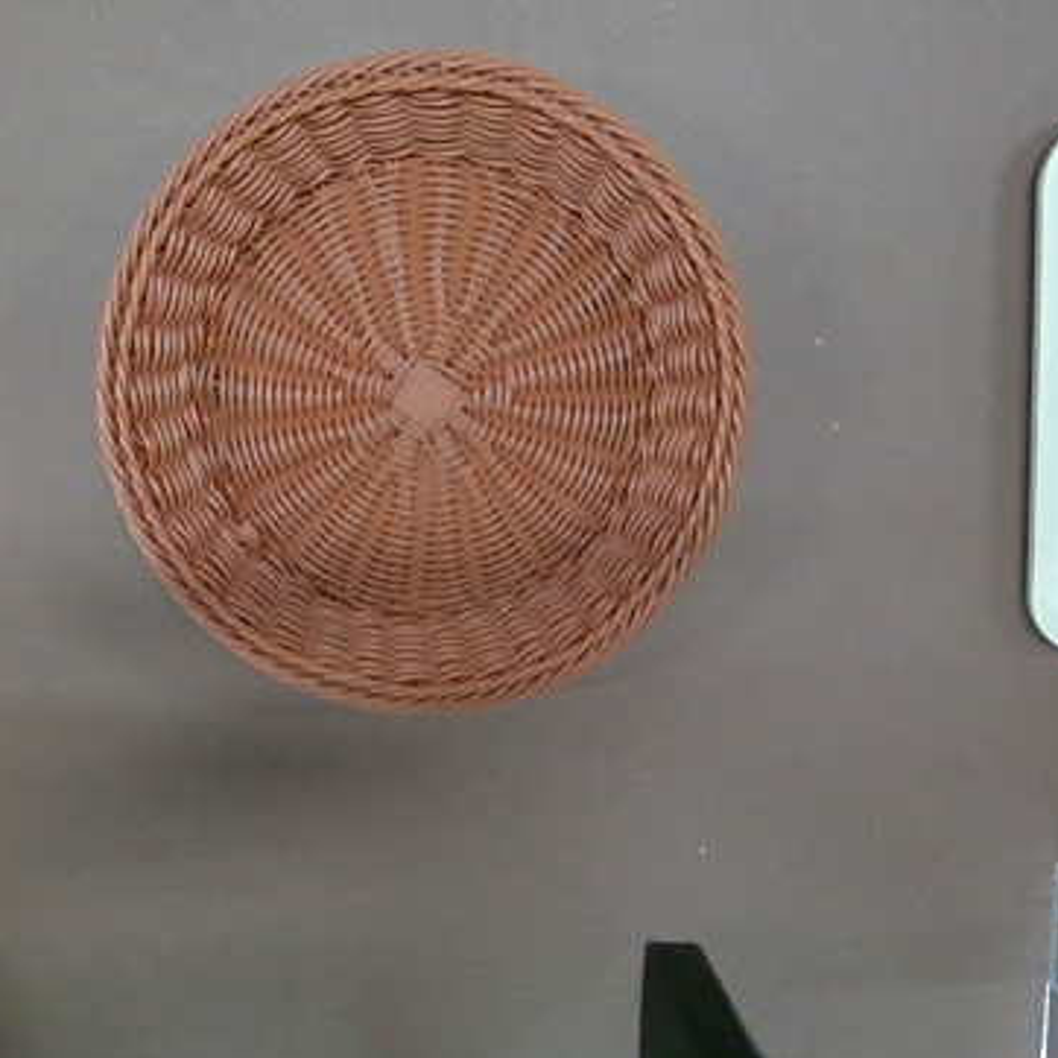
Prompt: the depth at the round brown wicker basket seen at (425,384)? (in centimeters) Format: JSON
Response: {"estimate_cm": 55.1}

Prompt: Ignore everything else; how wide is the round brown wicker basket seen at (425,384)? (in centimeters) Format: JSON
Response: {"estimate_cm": 29.0}

